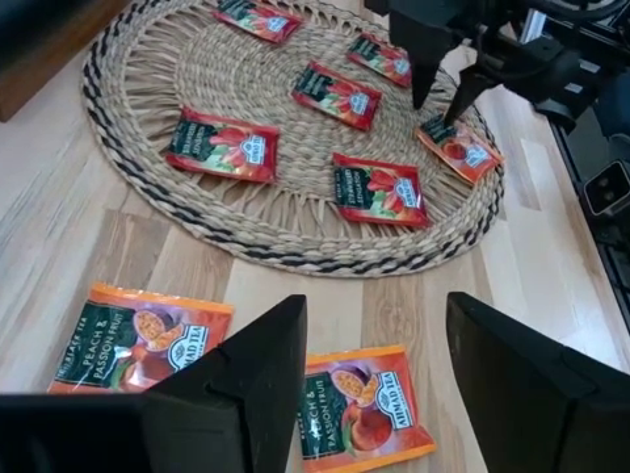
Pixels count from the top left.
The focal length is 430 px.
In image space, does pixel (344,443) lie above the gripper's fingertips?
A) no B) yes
A
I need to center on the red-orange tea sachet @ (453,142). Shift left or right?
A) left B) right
B
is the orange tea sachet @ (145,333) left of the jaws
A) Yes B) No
A
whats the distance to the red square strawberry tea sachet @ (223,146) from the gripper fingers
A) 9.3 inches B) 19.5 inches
A
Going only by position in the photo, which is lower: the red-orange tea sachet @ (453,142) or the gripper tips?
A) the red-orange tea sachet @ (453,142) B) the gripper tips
B
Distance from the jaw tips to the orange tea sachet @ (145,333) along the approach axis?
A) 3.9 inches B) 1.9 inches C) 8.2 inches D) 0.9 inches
A
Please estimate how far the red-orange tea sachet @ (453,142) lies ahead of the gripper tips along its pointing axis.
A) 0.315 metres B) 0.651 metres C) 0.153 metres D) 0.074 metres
A
